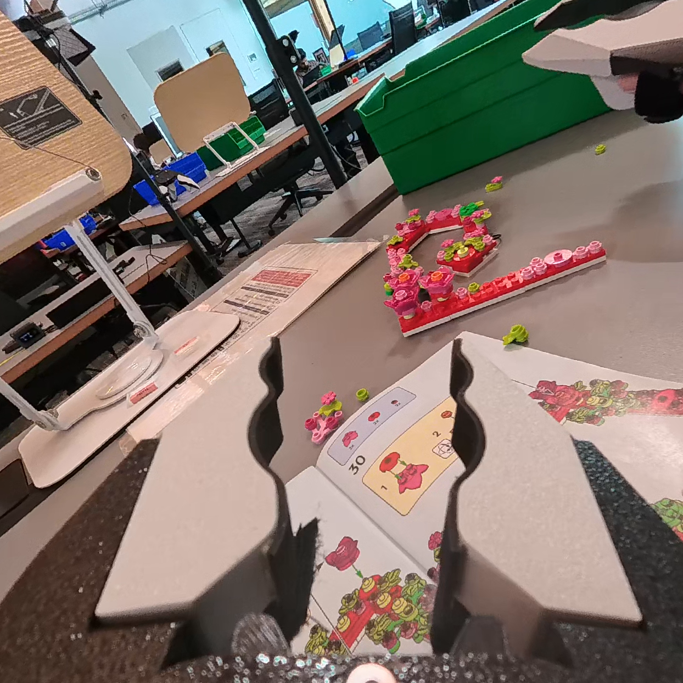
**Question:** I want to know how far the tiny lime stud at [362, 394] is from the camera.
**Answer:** 10.2 inches.

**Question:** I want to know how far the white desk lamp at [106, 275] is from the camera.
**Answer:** 18.9 inches.

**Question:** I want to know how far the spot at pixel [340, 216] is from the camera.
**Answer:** 23.4 inches.

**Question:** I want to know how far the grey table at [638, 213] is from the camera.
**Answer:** 11.2 inches.

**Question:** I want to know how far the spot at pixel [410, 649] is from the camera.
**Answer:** 5.3 inches.

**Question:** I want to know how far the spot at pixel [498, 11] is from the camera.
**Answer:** 97.1 inches.

